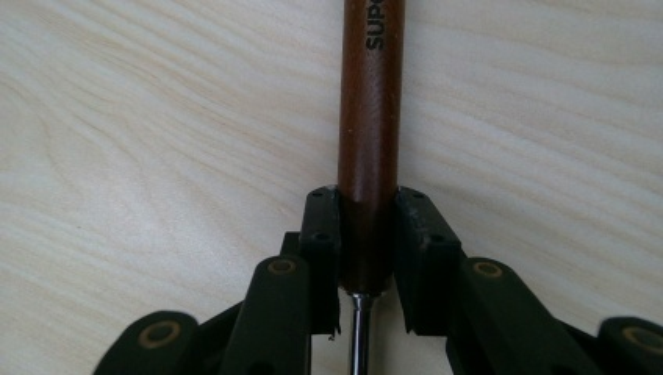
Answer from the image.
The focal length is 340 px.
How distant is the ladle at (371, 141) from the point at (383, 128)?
0.4cm.

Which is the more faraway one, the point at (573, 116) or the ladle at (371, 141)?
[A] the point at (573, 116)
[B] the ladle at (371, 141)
[A] the point at (573, 116)

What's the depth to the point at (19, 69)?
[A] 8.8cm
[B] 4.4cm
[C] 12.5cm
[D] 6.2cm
[C] 12.5cm

